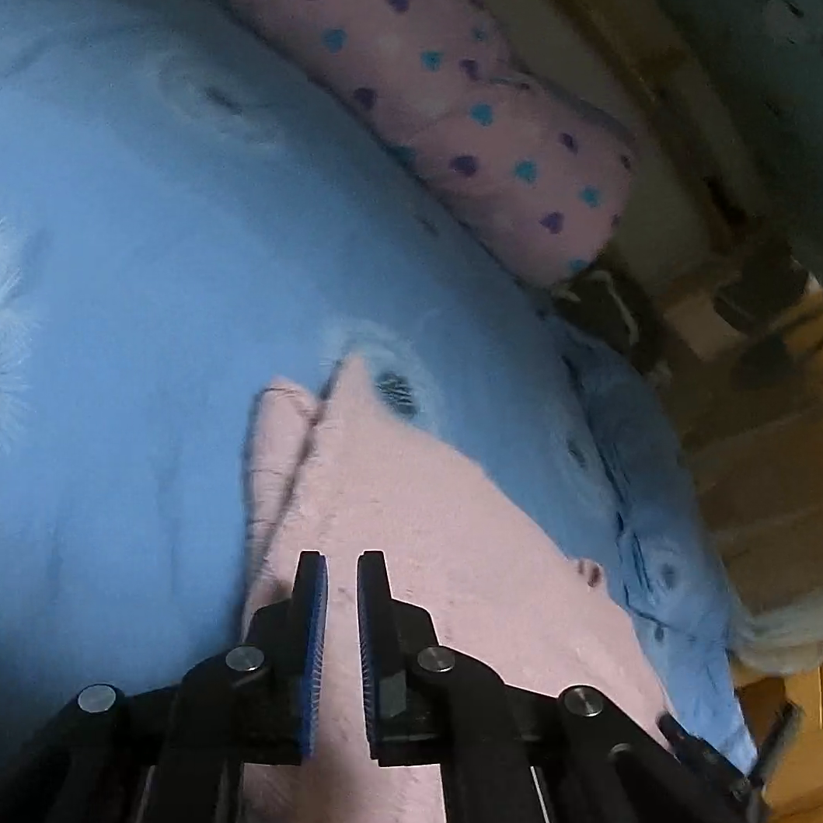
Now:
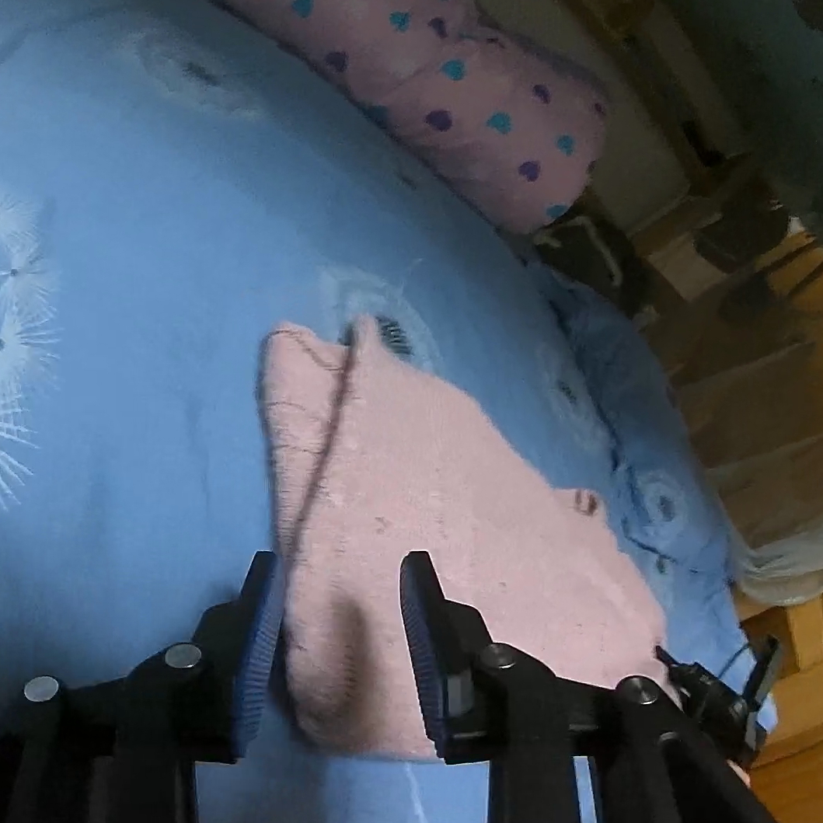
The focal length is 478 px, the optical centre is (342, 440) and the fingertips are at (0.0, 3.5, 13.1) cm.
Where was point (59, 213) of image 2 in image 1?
[50, 243]
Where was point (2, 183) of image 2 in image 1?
out of view
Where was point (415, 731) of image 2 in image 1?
out of view
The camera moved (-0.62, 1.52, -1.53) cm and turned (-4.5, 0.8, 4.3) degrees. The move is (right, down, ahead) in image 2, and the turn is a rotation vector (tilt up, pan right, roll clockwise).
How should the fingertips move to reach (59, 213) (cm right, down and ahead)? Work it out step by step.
In image 1: (50, 243)
Lens distortion: significant, but it mostly cancels in the depth
With the camera's turn undone = (50, 243) rotated by (4.5, -0.8, -4.3) degrees = (14, 220)
Shift in x = 14 - 59 = -45 px
Pixels from centre = 14 - 342 = -328 px
Depth = (focal length · move right - pixels from centre · move ahead) / shift = (478 · (-0.62) - (-328) · (-1.53)) / (-45) = (-296.36 - 501.84) / (-45) = -798.2 / (-45) = 17.7 cm
Right of the camera ≈ -13.3 cm
Down from the camera ≈ -10.7 cm
Offset = (right, down, depth) - fingertips = (-13.3, -10.7, 17.7) - (0.0, 3.5, 13.1) = (-13.3, -14.2, 4.6) cm
If I closed now, would that point be between the fingertips? no
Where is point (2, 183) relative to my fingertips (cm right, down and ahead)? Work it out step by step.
In image 1: out of view, so can't triangulate
Estimated depth ≈ 15.0 cm
Right of the camera ≈ -15.3 cm
Down from the camera ≈ -11.6 cm
Offset = (right, down, depth) - fingertips = (-15.3, -11.6, 15.0) - (0.0, 3.5, 13.1) = (-15.3, -15.1, 1.9) cm
If I closed now, would that point be between the fingertips? no
